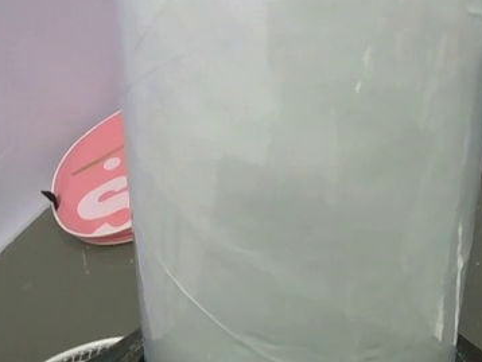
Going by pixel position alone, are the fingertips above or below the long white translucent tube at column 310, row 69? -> below
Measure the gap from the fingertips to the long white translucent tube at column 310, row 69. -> 0.095 metres
